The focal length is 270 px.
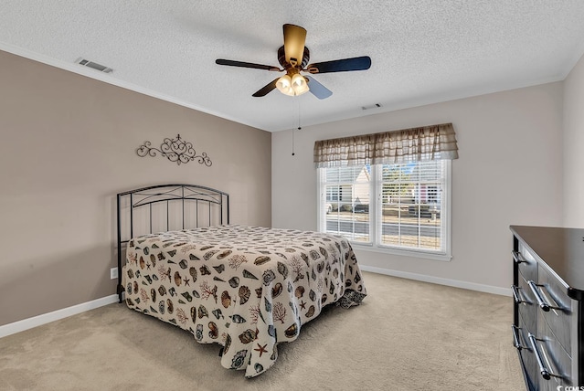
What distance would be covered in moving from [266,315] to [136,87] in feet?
9.96

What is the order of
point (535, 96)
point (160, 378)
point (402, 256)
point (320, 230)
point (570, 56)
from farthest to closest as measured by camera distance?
point (320, 230) > point (402, 256) > point (535, 96) > point (570, 56) > point (160, 378)

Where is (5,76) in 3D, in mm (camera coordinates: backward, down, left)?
(-2353, -1038, 2492)

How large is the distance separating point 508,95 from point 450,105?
60cm

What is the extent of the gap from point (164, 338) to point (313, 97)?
10.3 feet

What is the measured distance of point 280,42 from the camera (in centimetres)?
229

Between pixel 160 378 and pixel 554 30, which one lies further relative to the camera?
pixel 554 30

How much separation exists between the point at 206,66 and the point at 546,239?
2.98 meters

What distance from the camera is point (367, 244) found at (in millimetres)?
4243

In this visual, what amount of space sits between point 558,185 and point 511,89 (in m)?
1.20

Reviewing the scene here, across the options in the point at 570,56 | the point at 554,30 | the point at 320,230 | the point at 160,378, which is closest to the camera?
the point at 160,378

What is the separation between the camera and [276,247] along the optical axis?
2.43 m

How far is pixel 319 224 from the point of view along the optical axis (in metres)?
4.74

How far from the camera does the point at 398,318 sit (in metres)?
2.65

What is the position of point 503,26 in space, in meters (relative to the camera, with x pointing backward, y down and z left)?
(-2.07, -1.29, -1.61)

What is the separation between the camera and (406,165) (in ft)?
12.9

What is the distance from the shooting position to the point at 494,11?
1.91 meters

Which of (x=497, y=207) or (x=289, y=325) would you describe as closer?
(x=289, y=325)

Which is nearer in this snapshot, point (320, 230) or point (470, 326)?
point (470, 326)

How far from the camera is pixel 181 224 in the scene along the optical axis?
377 centimetres

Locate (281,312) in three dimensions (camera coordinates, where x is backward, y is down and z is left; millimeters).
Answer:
(-1993, 867, 81)

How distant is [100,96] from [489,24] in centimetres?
369

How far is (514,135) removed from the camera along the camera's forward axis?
3165 millimetres
